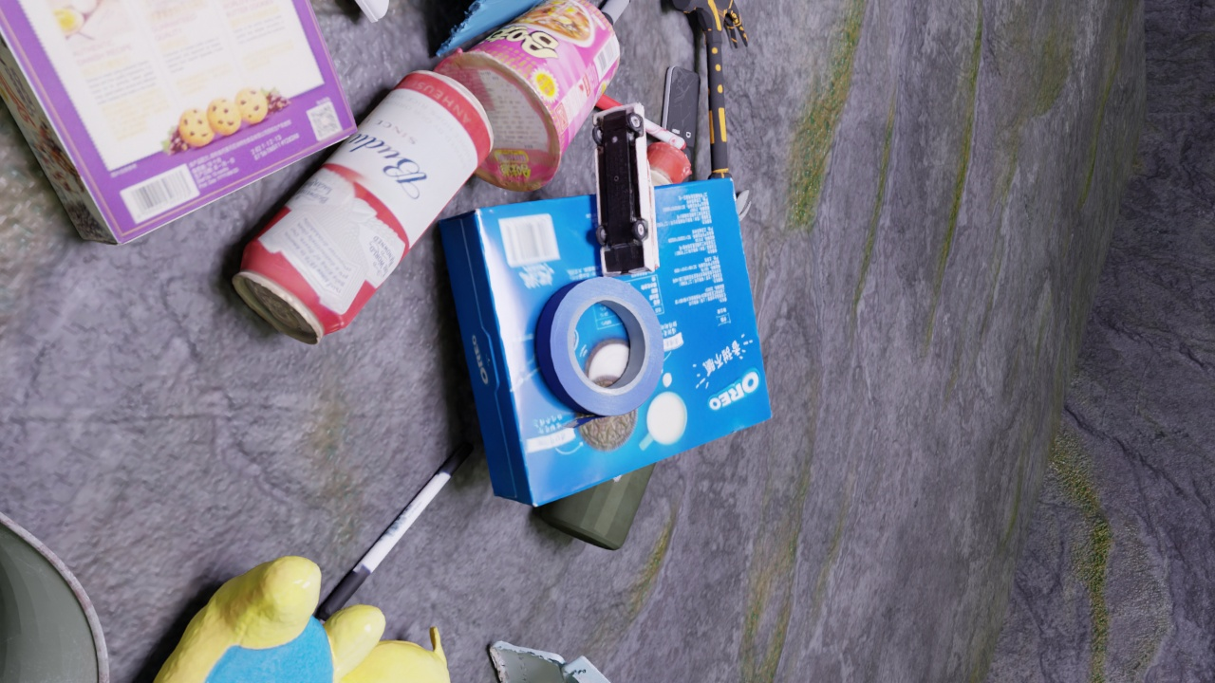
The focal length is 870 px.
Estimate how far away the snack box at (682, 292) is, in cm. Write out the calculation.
Edge pixels: (575, 195), (624, 475)
True span ≈ 20.7 cm
Span in the image = √((624 − 575)² + (475 − 195)²) = 284 px
Depth = focal length × true span ÷ span in the image = 870 × 20.7 ÷ 284 = 63.4 cm
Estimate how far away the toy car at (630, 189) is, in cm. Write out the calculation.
Edge pixels: (615, 107), (629, 274)
True span ≈ 11.3 cm
Span in the image = √((629 − 615)² + (274 − 107)²) = 168 px
Depth = focal length × true span ÷ span in the image = 870 × 11.3 ÷ 168 = 58.5 cm
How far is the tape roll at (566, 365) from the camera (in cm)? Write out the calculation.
Edge pixels: (598, 276), (598, 417)
True span ≈ 9.3 cm
Span in the image = 417 − 276 = 141 px
Depth = focal length × true span ÷ span in the image = 870 × 9.3 ÷ 141 = 57.4 cm
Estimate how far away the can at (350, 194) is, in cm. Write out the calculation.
Edge pixels: (474, 95), (265, 321)
True span ≈ 17.5 cm
Span in the image = √((474 − 265)² + (321 − 95)²) = 308 px
Depth = focal length × true span ÷ span in the image = 870 × 17.5 ÷ 308 = 49.4 cm
